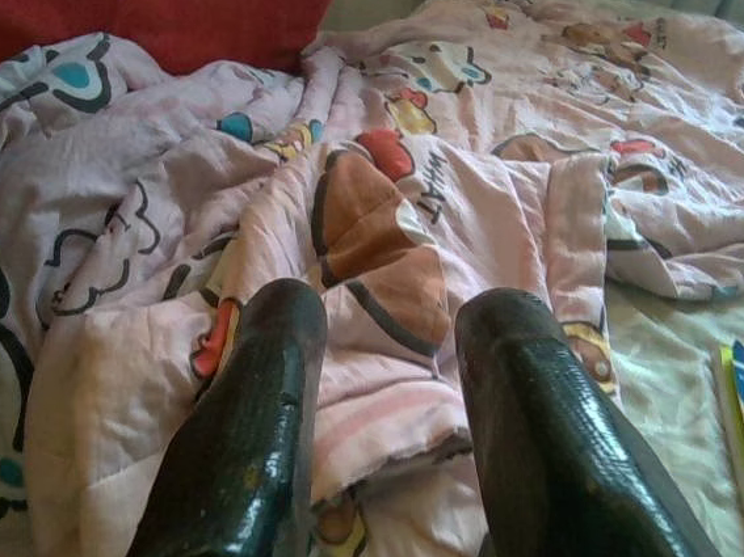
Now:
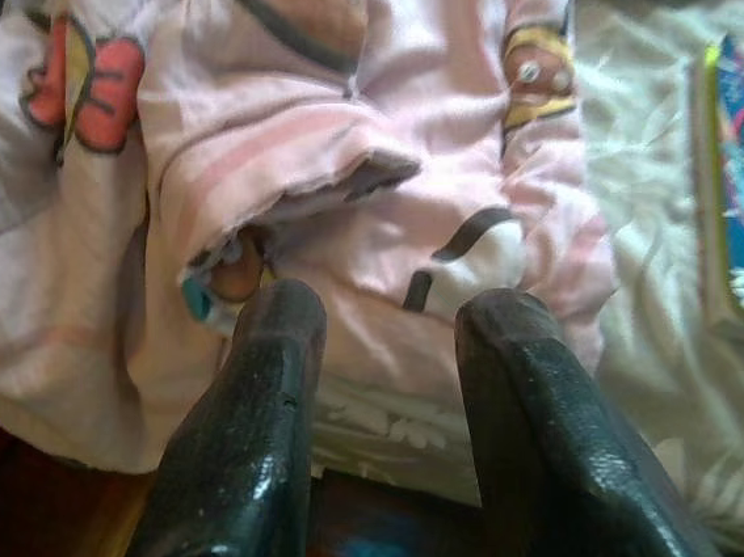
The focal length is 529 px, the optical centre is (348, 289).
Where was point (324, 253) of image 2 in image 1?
[408, 506]
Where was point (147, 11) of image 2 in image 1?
hidden
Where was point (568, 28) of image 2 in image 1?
[604, 325]
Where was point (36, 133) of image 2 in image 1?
[195, 382]
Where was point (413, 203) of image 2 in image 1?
hidden
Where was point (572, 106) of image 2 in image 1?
[613, 391]
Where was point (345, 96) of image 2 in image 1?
[433, 377]
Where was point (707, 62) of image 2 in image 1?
[724, 360]
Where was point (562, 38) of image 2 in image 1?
[600, 334]
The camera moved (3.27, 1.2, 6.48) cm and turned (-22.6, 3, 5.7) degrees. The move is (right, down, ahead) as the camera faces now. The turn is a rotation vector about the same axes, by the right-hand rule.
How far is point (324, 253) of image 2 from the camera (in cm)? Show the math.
In image 1: (408, 506)
Lens distortion: small
Without the rotation = (408, 506) rotated by (22.6, -3, -5.7) degrees = (386, 281)
Parallax in x = 386 - 324 = 62 px
Pixels from centre = 386 - 348 = 38 px
Depth = (focal length × move right - pixels from centre × move ahead) / parallax = (529 × 3.27 - 38 × 6.48) / 62 = (1729.83 - 246.24) / 62 = 1483.59 / 62 = 23.9 cm
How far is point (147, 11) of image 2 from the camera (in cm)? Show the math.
In image 1: hidden, so can't triangulate
Depth ≈ 23.6 cm
